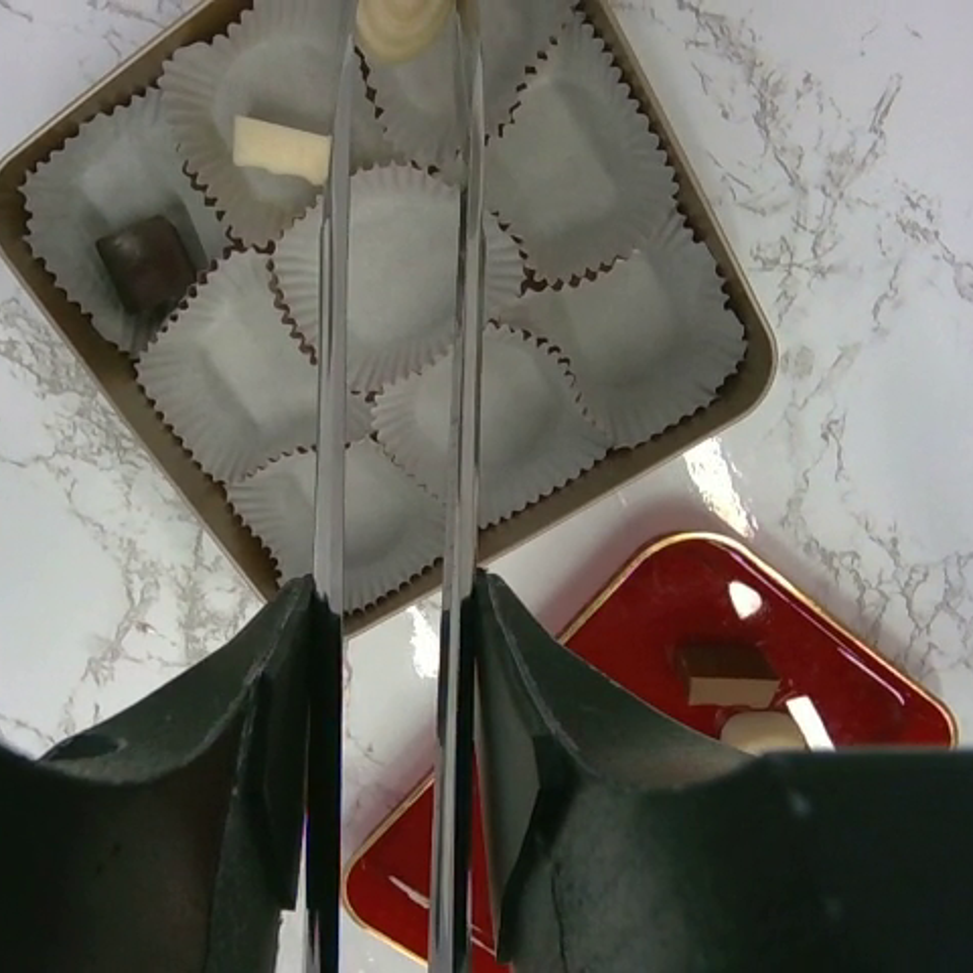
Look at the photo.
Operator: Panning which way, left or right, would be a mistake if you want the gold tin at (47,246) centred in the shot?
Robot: right
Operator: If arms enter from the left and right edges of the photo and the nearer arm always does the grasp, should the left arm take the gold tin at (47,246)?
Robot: yes
